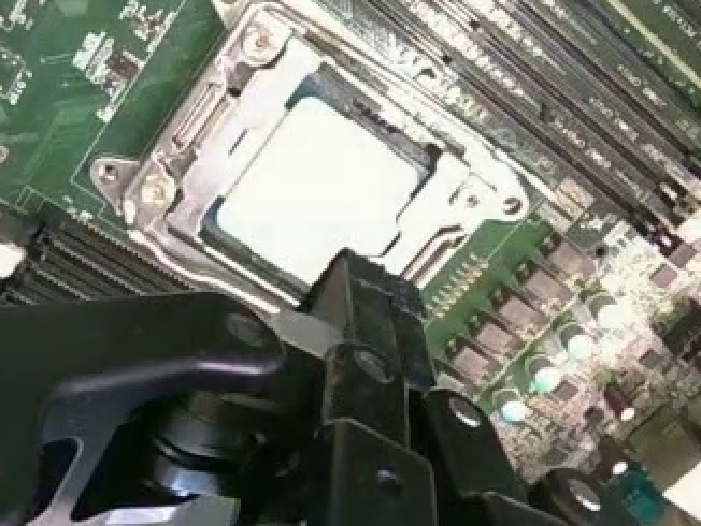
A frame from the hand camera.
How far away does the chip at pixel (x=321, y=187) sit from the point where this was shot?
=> Maybe 8.9 inches.
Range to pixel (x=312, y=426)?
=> It's roughly 4.4 inches from the lens.
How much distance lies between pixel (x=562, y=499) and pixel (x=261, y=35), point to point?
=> Around 5.4 inches, point to point.
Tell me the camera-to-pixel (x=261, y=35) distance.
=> I'd say 8.3 inches.
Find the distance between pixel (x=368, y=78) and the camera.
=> Looks like 8.7 inches.
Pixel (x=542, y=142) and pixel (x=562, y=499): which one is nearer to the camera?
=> Pixel (x=562, y=499) sits closer.
